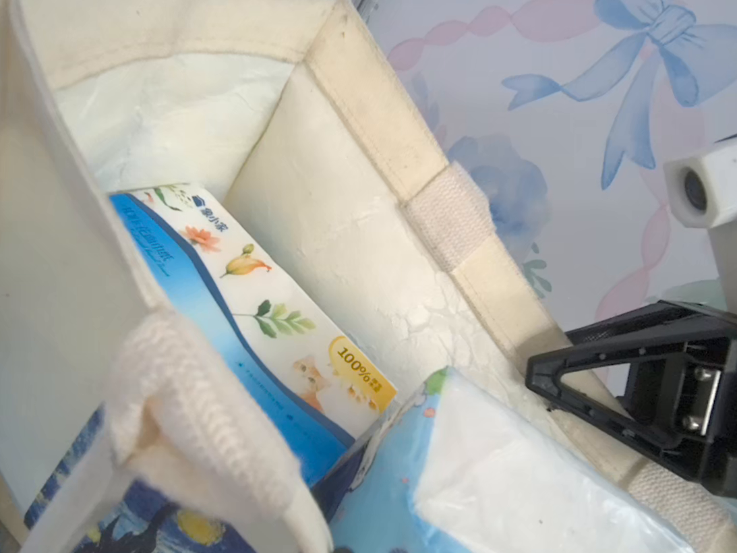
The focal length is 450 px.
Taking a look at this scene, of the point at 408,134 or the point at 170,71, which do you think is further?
the point at 408,134

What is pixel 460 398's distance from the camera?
0.479 ft

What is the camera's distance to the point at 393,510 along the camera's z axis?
12.0 cm

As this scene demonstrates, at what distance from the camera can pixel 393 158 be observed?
0.753ft

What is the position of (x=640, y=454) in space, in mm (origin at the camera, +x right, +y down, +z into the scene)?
(132, 82, 230)

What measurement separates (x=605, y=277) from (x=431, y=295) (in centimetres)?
38.7

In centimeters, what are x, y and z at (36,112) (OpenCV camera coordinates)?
(-7.7, -3.5, 10.1)

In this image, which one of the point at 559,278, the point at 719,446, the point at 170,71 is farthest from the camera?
the point at 559,278

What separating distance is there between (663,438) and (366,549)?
0.162 meters

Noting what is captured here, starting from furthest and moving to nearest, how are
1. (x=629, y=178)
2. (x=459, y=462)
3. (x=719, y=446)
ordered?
(x=629, y=178) > (x=719, y=446) > (x=459, y=462)

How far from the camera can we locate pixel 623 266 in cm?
53.0

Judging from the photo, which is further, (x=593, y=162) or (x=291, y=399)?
(x=593, y=162)

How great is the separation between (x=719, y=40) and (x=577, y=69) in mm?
110

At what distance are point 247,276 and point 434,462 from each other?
12.2 cm

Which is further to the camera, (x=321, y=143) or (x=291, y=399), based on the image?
(x=321, y=143)

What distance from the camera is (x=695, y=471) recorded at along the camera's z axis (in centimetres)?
20.5

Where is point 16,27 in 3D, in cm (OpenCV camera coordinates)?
(-7.8, -5.1, 9.7)

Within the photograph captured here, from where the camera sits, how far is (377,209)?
234 mm

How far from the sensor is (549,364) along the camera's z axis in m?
0.224

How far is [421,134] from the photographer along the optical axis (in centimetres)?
22.7

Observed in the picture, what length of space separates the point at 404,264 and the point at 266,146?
0.301 feet

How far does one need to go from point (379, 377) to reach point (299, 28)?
15.0 centimetres

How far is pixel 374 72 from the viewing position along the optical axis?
0.219 m
